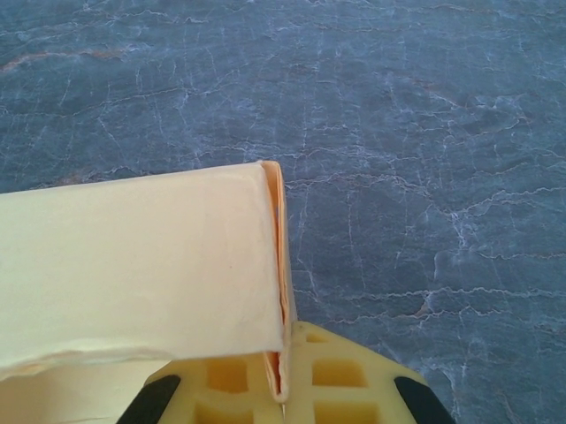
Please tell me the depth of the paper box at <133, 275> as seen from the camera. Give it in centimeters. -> 7.6 centimeters
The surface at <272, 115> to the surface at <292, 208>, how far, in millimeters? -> 63 millimeters
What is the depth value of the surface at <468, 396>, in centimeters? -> 14.1 centimeters
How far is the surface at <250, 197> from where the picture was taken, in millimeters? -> 83 millimeters
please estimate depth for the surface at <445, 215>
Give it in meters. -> 0.175 meters
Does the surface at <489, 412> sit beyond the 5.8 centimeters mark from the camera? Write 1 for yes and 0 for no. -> 1
